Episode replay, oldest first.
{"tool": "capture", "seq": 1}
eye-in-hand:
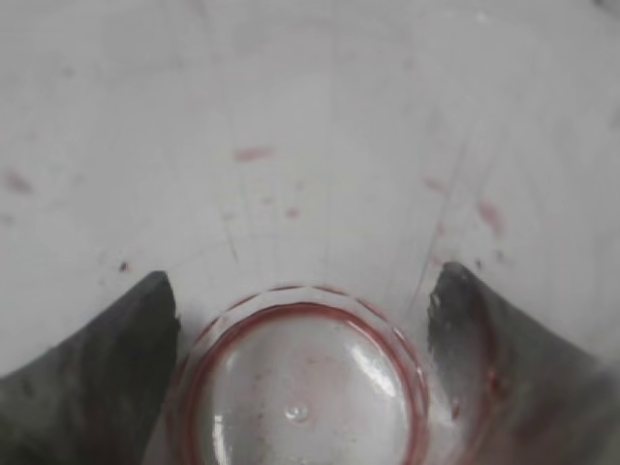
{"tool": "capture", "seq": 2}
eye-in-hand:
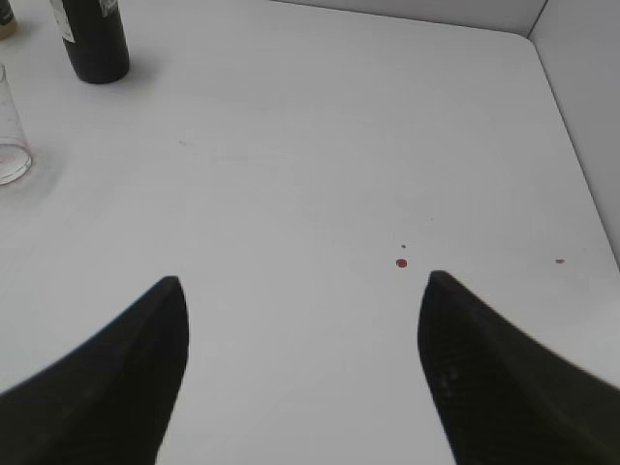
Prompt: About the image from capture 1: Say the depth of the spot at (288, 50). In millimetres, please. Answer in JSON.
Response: {"answer_mm": 185}

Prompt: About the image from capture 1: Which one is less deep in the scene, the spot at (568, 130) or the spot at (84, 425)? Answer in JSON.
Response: {"answer": "spot at (84, 425)"}

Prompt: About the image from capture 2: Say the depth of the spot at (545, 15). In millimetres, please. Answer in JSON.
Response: {"answer_mm": 618}

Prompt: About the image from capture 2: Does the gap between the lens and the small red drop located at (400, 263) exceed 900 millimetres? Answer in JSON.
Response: {"answer": false}

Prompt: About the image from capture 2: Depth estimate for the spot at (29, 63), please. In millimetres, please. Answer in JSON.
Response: {"answer_mm": 516}

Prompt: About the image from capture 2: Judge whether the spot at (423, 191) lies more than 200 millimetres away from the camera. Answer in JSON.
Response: {"answer": true}

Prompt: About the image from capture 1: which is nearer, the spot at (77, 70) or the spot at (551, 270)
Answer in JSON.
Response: {"answer": "spot at (551, 270)"}

